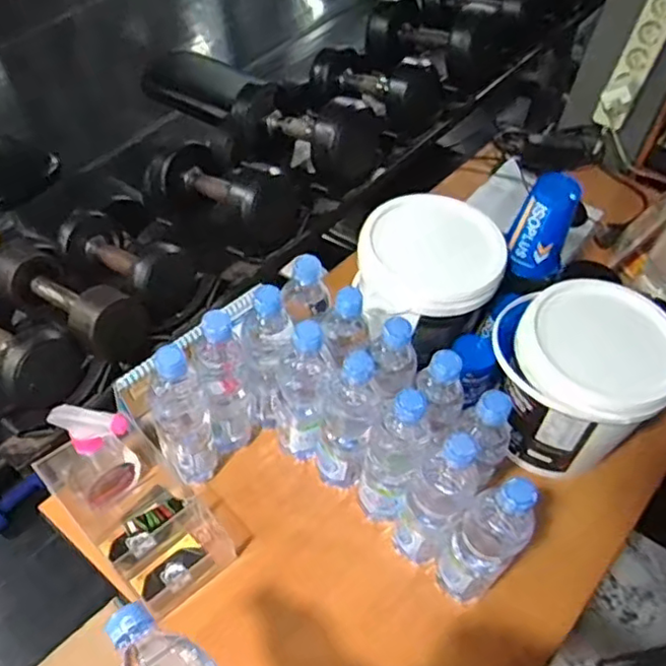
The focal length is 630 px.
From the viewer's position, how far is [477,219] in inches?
36.17

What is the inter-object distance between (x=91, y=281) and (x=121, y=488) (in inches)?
13.33

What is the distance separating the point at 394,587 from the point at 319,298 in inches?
14.49

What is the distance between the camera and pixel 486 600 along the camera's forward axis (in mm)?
749

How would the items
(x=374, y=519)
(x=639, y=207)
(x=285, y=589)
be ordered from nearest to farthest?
1. (x=285, y=589)
2. (x=374, y=519)
3. (x=639, y=207)

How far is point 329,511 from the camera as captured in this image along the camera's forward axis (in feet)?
2.715

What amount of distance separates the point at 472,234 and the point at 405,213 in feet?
0.316

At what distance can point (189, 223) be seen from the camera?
110.4 cm

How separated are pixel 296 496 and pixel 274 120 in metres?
0.762

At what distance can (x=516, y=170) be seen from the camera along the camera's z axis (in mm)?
1384

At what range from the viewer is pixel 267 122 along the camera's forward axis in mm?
1272

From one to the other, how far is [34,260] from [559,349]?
0.753 m

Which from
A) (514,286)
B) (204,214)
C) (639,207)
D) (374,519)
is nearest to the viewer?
(374,519)

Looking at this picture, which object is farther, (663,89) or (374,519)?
(663,89)

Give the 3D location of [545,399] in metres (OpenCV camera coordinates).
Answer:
(0.249, 0.080, 0.751)

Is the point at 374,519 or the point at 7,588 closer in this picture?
the point at 374,519

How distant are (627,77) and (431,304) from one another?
33.77 inches

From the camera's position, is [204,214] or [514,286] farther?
[204,214]

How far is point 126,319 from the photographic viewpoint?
0.873 meters

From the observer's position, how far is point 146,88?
2.570 meters

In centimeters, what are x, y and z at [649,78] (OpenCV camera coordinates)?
(65.4, -52.0, 141.5)

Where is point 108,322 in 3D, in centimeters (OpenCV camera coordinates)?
(-30.4, -1.3, 85.0)

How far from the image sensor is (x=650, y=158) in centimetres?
153.5
